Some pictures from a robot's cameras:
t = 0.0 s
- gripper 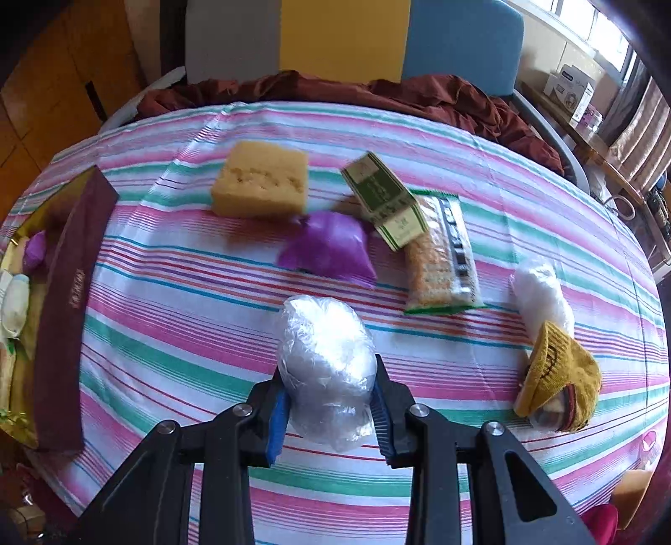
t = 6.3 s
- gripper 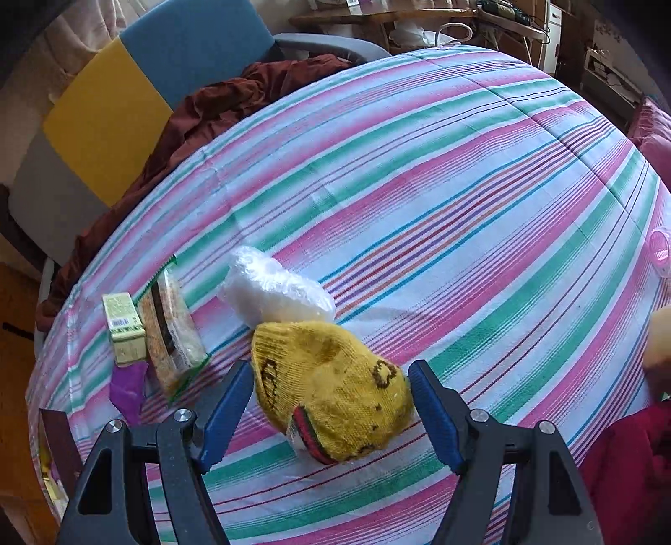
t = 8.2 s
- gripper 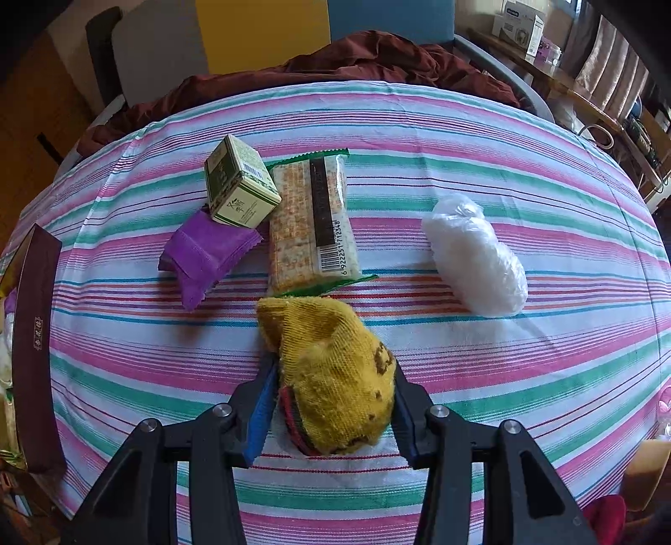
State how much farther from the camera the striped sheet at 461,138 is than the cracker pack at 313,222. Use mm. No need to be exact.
54
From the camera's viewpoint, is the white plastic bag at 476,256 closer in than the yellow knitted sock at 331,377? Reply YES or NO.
NO
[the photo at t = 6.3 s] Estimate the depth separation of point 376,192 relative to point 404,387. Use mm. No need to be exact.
78
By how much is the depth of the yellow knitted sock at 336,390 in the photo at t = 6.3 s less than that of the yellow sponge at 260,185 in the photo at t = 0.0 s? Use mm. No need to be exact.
74
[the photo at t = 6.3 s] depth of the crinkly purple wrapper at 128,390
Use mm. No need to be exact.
142
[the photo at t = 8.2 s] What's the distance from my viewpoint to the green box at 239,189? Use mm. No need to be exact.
119
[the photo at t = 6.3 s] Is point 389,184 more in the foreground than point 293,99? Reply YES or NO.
YES
